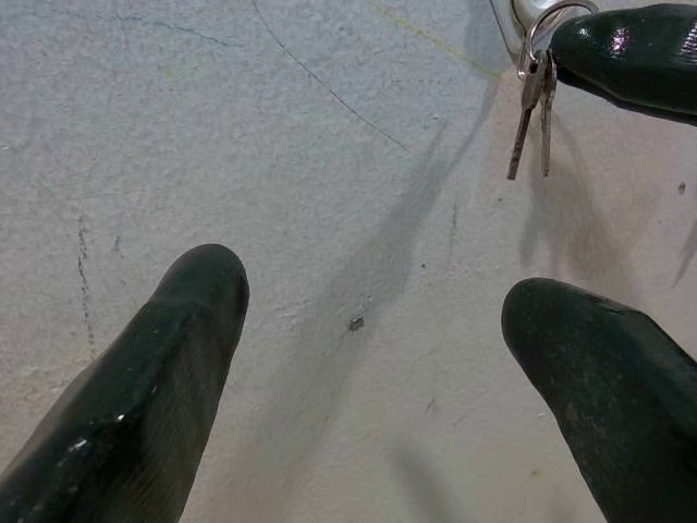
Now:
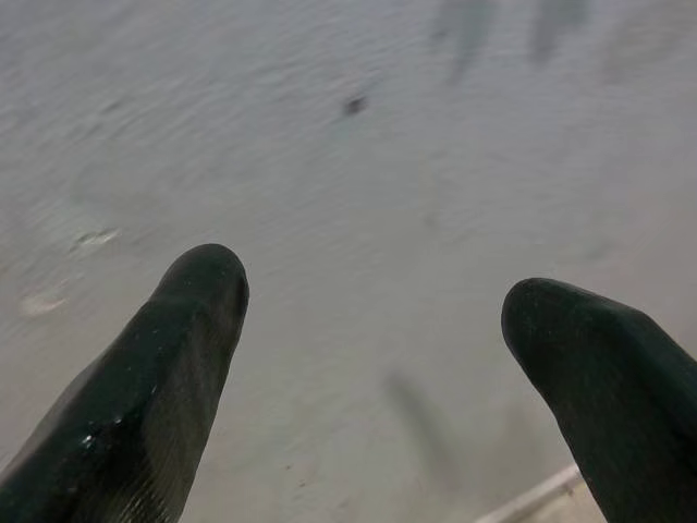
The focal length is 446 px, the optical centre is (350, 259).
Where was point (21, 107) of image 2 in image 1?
hidden
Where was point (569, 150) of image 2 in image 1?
hidden
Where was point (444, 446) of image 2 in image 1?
out of view
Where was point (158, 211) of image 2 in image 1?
hidden
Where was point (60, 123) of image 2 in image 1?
hidden
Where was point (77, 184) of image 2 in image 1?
hidden
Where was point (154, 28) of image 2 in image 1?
hidden
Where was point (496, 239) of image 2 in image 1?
[489, 422]
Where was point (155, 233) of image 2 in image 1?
hidden
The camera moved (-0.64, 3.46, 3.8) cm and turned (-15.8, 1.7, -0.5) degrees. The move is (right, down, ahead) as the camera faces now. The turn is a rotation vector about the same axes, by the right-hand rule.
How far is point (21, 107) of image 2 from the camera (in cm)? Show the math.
Same point in image 1: hidden, so can't triangulate
Depth by eye ≈ 12.1 cm
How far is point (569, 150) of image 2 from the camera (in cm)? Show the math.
Same point in image 1: hidden, so can't triangulate
Depth by eye ≈ 23.6 cm
